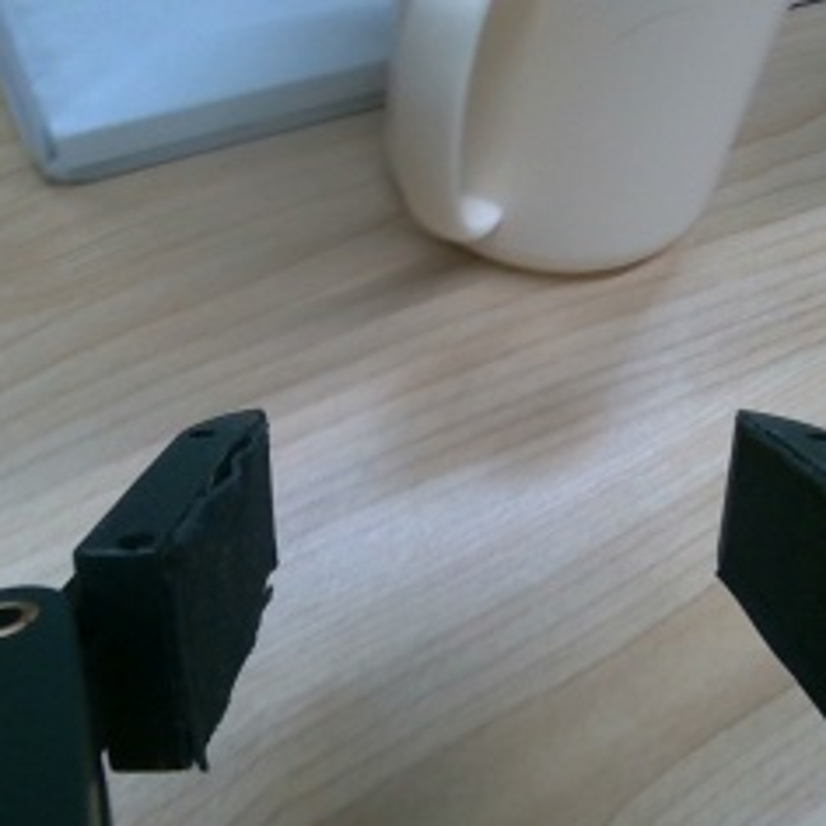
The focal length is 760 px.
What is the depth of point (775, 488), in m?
0.088
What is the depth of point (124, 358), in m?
0.161
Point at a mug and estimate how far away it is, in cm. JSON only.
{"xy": [565, 99], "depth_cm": 14.5}
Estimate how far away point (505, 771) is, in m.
0.122
